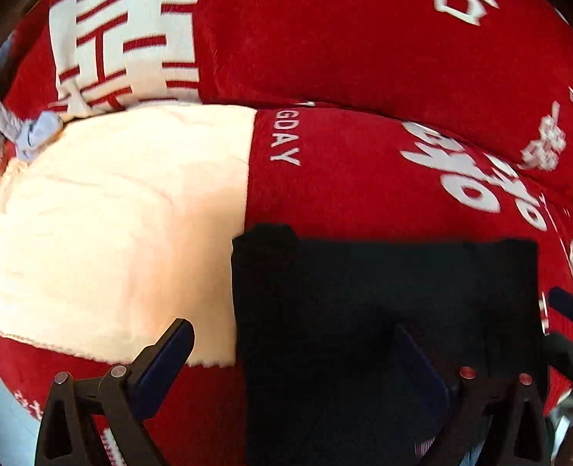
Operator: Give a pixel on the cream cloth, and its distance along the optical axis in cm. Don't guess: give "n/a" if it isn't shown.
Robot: x=116, y=228, 20.4 centimetres
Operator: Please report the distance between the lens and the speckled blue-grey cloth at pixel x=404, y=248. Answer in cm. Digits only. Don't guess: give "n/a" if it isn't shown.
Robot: n/a
